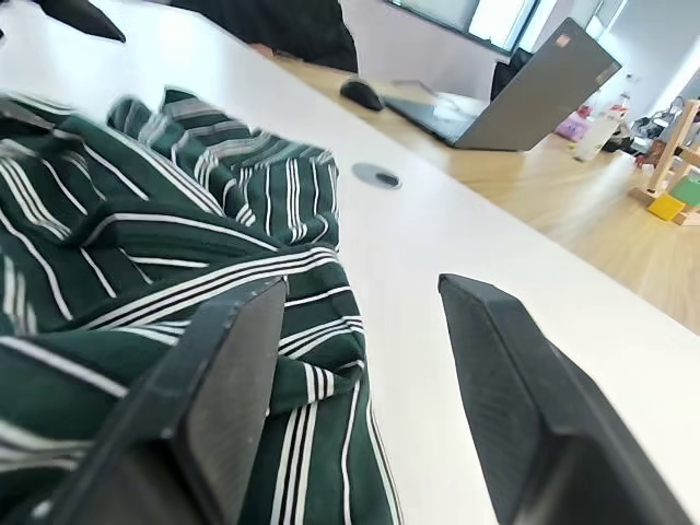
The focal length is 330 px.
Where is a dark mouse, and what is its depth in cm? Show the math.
Position in the image: (361, 94)
Endpoints: (343, 83), (384, 104)
Size in pixels = sqrt((384 - 343)^2 + (104 - 83)^2) = 46 px
Real size ≈ 8.6 cm
Depth = focal length * real size / size in pixels = 330 * 8.6 / 46 = 61.7 cm
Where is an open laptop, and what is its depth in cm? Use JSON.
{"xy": [525, 103], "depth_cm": 59.9}
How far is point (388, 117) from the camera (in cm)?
61.6
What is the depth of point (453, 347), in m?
0.093
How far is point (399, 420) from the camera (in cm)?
15.4
